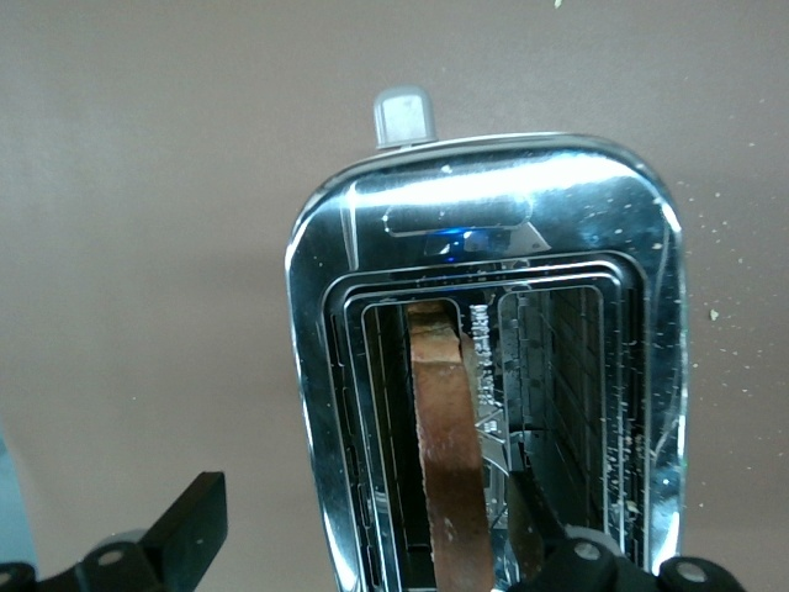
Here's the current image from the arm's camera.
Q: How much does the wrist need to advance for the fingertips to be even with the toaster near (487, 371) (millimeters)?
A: Around 21 mm.
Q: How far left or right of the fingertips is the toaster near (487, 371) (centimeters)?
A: Right by 4.4 cm.
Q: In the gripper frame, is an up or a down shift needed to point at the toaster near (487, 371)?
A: Up.
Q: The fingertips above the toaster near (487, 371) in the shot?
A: No.
